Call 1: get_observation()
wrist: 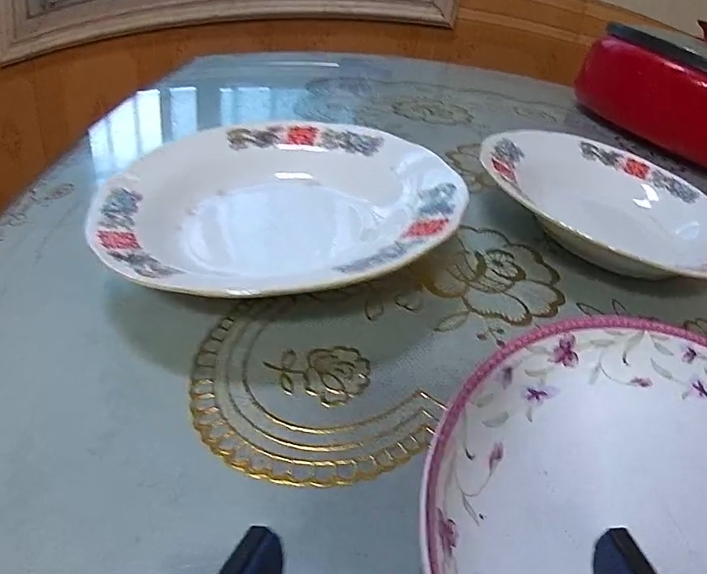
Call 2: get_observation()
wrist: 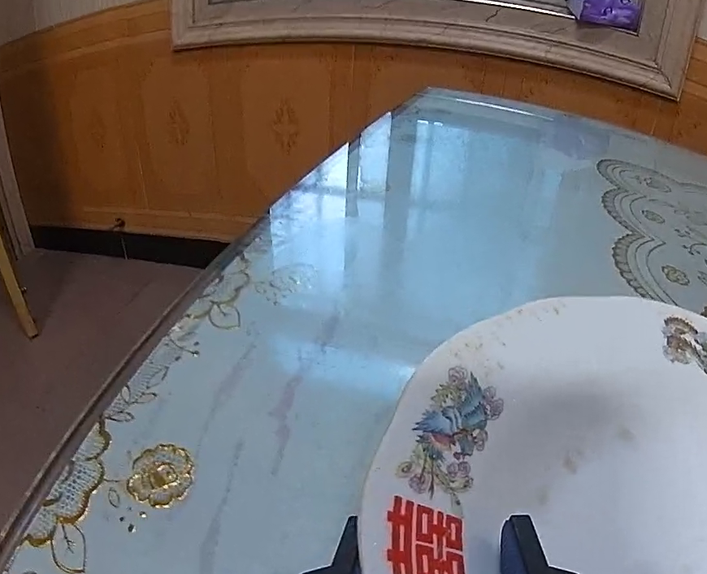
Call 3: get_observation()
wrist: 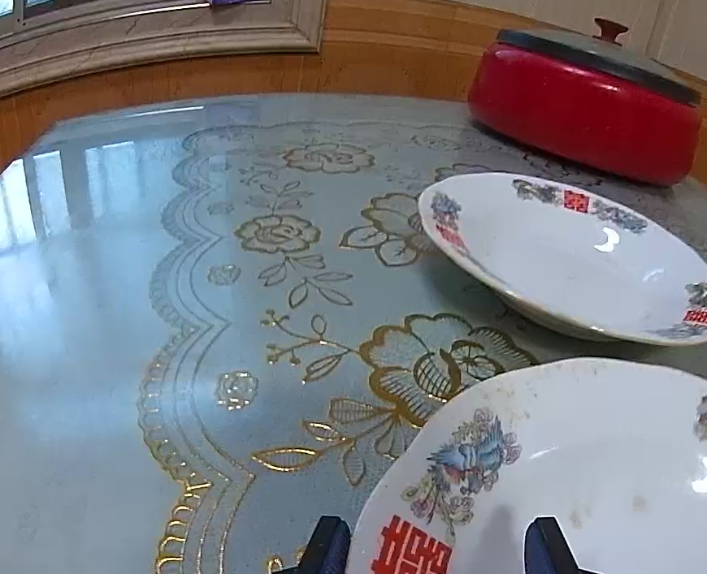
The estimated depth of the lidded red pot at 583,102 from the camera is 50.4 cm.
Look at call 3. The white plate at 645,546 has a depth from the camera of 12.6 cm.
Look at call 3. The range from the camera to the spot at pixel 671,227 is 44.6 cm.
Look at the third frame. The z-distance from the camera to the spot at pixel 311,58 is 123.3 cm.
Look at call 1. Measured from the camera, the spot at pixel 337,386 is 19.9 cm away.
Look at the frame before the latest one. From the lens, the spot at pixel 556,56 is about 104.8 cm away.
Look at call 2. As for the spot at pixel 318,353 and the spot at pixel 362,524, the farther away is the spot at pixel 318,353.
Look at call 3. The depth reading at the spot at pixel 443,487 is 12.4 cm.
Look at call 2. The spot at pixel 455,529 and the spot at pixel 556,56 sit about 121.2 cm from each other.
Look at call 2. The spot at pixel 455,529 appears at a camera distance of 11.0 cm.
